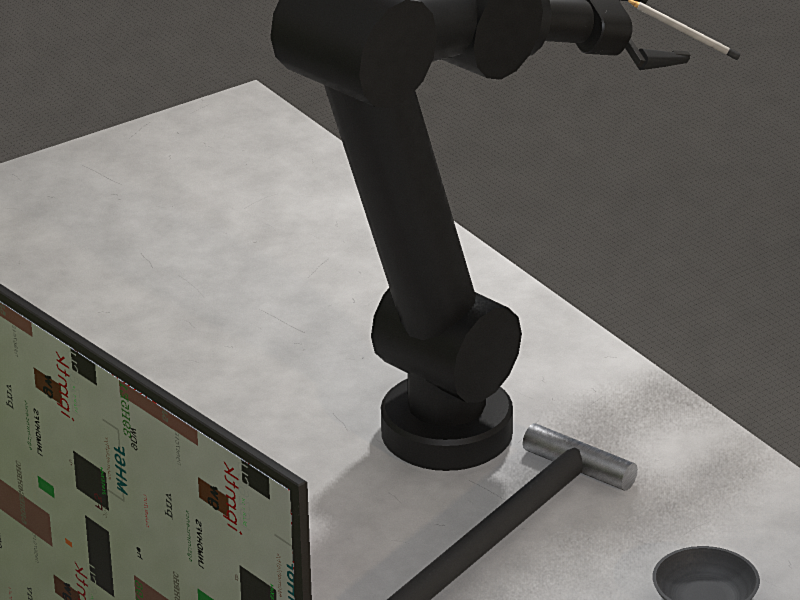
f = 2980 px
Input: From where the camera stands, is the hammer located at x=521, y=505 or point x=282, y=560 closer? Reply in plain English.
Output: Comparing how far the hammer located at x=521, y=505 and point x=282, y=560 are from the camera, the nearer is point x=282, y=560.
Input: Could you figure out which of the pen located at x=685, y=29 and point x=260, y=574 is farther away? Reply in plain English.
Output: Out of the pen located at x=685, y=29 and point x=260, y=574, the one further from the camera is the pen located at x=685, y=29.
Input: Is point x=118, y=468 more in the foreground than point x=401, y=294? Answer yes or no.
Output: Yes
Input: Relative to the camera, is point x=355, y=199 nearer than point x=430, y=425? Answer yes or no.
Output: No
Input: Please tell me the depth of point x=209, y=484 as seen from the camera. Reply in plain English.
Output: The distance between the lens and point x=209, y=484 is 2.11 metres.
